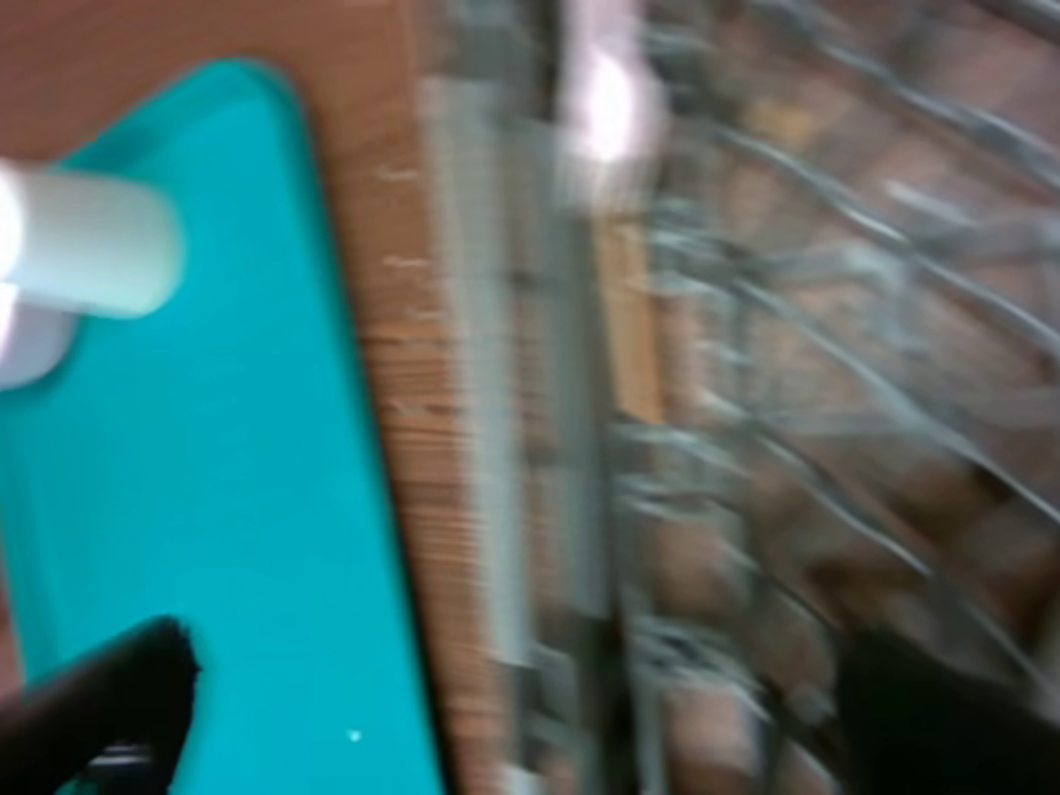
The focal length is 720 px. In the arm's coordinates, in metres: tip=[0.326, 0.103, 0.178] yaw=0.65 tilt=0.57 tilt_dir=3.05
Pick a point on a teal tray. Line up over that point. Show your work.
Teal tray: at (184, 471)
Going straight down, the gripper lands at: (727, 469)
Offset right in the picture ≈ -0.294 m
Offset up in the picture ≈ -0.026 m
Picture right, in the arm's axes = (cos(yaw), sin(yaw)) = (cos(0.65), sin(0.65)) = (0.796, 0.605)
Picture up, in the arm's axes = (-sin(yaw), cos(yaw)) = (-0.605, 0.796)
Move = offset right * picture right + offset up * picture up = -0.294 * (0.796, 0.605) + (-0.026) * (-0.605, 0.796) = (-0.218, -0.199) m
Target = tip + move = (0.326, 0.103) + (-0.218, -0.199) = (0.108, -0.096) m
Length of the move = sqrt((-0.218)^2 + (-0.199)^2) = 0.295 m
Lined up before the move (within 0.02 m)? 0.295 >= 0.02, so no
